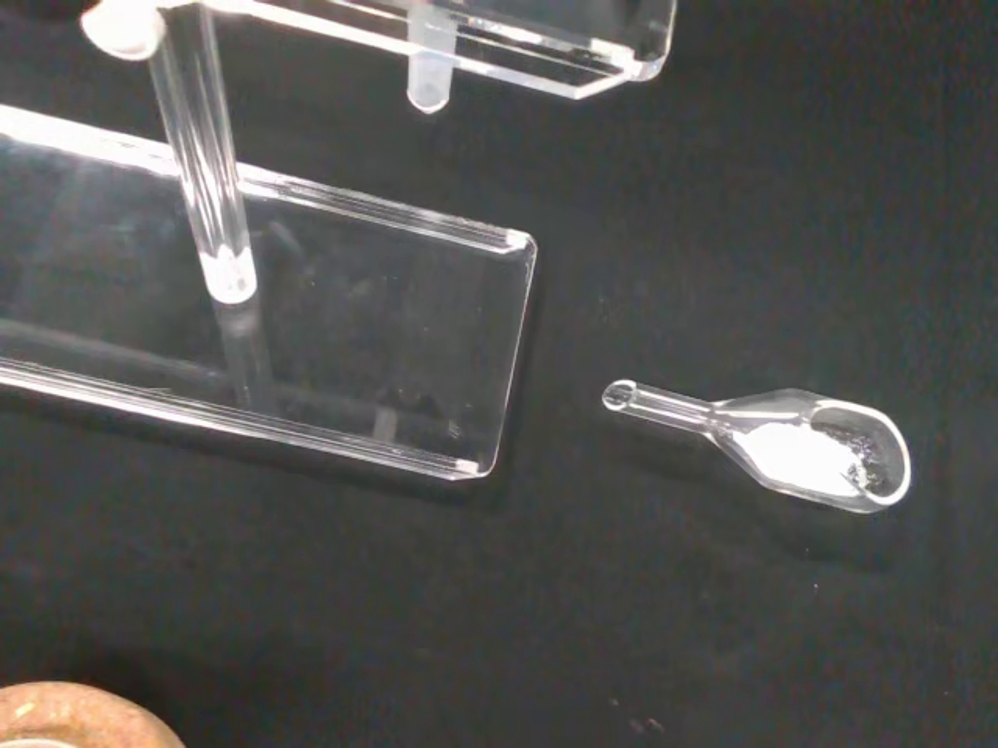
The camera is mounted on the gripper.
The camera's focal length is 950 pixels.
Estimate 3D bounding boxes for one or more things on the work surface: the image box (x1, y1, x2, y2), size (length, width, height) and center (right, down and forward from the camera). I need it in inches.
- glass weighing funnel: [602, 380, 911, 513]; [4.1, 1.2, 1.1]; [3.5, 0.8, 12.7] in

